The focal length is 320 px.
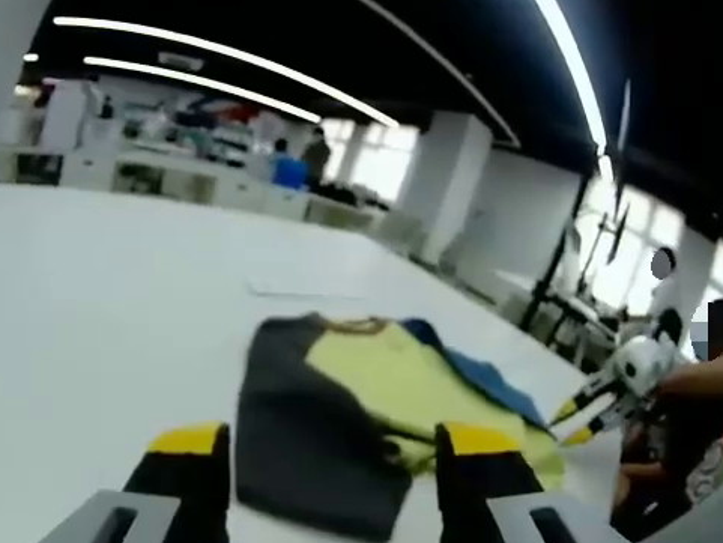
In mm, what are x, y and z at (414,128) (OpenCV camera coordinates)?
(961, -2503, 5174)

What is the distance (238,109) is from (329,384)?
654.5 centimetres

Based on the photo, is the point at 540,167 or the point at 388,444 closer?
the point at 388,444

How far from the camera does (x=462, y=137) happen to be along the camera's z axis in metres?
4.12

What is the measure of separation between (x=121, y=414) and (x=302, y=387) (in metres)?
0.16

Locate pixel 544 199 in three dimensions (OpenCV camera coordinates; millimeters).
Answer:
(2790, -1115, 4182)

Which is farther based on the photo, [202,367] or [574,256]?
[574,256]

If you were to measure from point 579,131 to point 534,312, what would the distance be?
144.47 inches

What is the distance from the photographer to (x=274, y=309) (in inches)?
17.28

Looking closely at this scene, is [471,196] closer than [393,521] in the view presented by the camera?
No

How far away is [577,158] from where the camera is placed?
3.81 meters

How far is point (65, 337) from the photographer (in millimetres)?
198

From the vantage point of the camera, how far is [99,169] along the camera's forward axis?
1419mm

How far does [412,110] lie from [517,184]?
2135 mm

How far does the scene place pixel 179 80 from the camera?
4.63 meters

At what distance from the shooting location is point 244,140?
5291 mm

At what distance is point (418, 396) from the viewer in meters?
0.34
